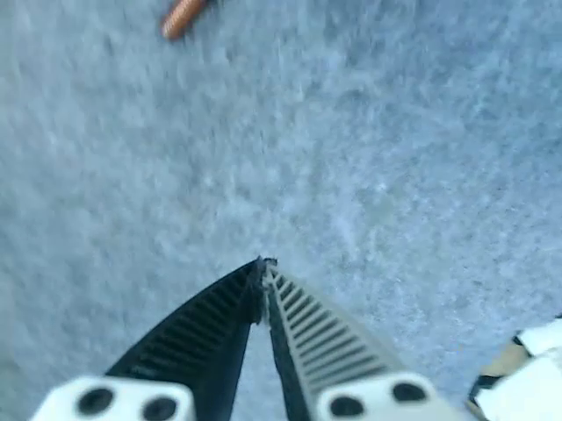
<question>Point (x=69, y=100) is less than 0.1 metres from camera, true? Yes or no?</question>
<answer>no</answer>
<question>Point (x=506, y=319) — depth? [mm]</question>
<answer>228 millimetres</answer>
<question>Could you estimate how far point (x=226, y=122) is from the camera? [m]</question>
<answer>0.174 metres</answer>
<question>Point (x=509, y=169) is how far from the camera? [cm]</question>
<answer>18.7 centimetres</answer>
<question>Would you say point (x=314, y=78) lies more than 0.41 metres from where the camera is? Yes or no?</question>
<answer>no</answer>
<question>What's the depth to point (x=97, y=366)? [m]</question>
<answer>0.242 metres</answer>
